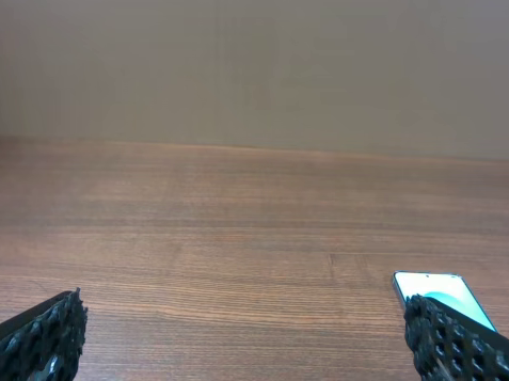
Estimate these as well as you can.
Input: In which lateral direction, left or right, does the phone at (442, 286) sit relative to the gripper?
Output: right
Input: If the hand keeps moving straight where it points, how far until the fingertips are level with the phone at (442, 286)?
Output: 19.1 cm
